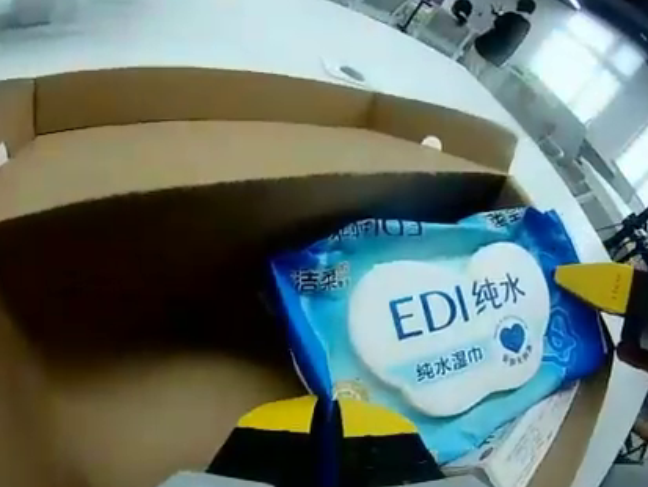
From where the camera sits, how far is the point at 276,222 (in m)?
0.122

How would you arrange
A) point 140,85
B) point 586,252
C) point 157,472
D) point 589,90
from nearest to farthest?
1. point 157,472
2. point 140,85
3. point 586,252
4. point 589,90

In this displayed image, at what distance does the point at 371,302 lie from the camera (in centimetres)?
12.9

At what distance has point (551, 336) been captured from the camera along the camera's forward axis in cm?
14.1

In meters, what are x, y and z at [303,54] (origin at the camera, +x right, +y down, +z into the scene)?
(-0.030, -0.267, 0.413)

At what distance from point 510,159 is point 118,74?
280mm

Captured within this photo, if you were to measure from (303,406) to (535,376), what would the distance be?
11.8cm

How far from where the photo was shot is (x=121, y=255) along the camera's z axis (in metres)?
0.092

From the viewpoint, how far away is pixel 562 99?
130.38 inches

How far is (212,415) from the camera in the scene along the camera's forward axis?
0.418 feet

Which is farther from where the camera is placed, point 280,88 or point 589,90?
point 589,90

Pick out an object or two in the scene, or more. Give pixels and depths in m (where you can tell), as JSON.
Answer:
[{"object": "cardboard shoe box", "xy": [110, 173]}, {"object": "blue wet wipes pack", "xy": [447, 322], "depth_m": 0.127}, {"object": "white table", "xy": [204, 16], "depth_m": 0.384}]

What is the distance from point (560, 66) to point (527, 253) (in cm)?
502.8

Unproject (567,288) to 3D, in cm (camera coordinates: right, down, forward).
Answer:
(13.2, 2.4, 14.3)

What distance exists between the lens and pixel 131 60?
256 mm

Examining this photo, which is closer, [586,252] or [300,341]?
[300,341]

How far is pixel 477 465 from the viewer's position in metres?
0.101

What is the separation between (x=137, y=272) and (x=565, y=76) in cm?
511.3
